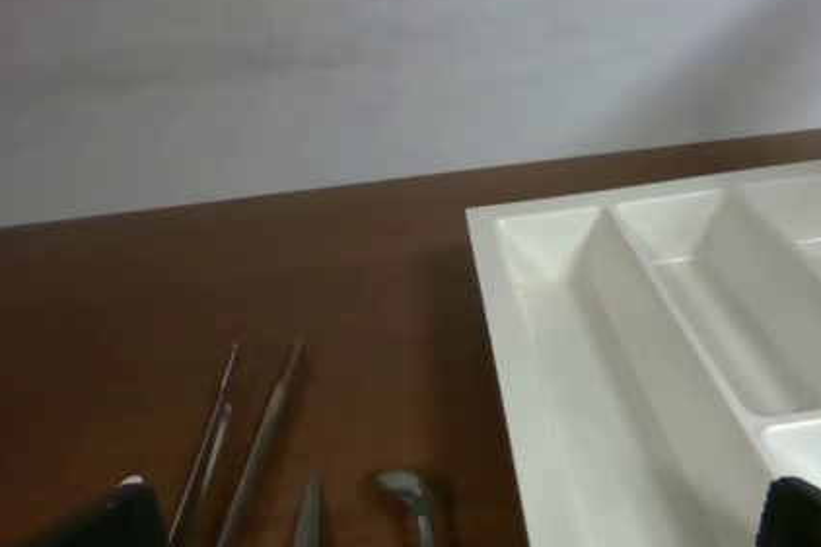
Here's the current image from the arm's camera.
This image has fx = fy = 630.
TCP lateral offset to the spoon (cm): 2.8 to the left
